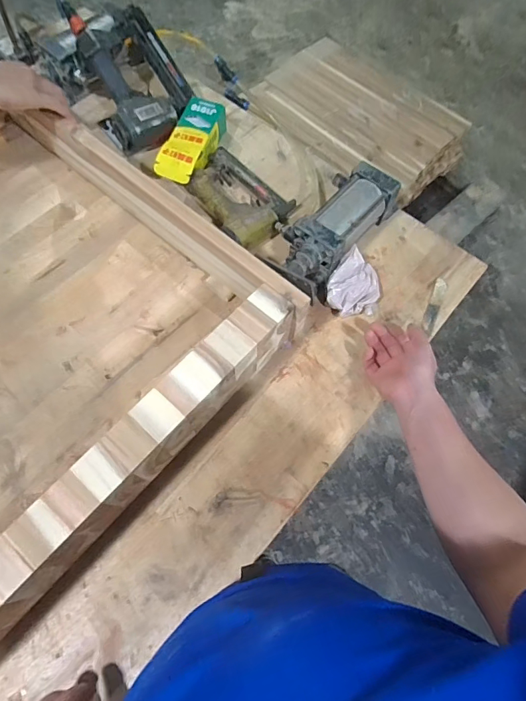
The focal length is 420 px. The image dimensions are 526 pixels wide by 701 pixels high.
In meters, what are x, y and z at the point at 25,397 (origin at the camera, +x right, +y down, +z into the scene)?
(-0.326, 0.065, 0.574)

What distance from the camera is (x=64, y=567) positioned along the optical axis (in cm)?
45.8

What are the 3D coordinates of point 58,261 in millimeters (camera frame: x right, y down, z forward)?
(-324, -142, 664)

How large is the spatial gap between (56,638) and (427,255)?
715 millimetres

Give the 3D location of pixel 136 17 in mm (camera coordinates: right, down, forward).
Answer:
(-222, -584, 733)

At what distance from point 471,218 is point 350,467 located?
104.3 cm

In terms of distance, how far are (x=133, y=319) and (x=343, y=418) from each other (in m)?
0.337

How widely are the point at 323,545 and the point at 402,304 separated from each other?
891mm

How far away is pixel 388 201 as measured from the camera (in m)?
0.634

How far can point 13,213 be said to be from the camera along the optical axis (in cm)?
69.4

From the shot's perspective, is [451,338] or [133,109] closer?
[133,109]

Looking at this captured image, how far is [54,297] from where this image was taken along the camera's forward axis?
25.09 inches

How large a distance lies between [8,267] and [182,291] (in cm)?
27.4

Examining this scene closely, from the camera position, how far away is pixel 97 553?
1.626 ft

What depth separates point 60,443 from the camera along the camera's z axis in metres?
0.546

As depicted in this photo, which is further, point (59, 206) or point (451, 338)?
point (451, 338)

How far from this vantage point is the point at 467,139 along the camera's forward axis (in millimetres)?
1909

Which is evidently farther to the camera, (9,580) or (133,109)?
(133,109)

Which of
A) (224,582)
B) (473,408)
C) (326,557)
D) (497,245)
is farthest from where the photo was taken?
(497,245)

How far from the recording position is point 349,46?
6.596 ft

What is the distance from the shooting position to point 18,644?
0.458 metres

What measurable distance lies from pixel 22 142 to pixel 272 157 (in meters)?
0.444

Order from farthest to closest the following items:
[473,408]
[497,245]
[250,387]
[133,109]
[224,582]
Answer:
[497,245], [473,408], [133,109], [250,387], [224,582]
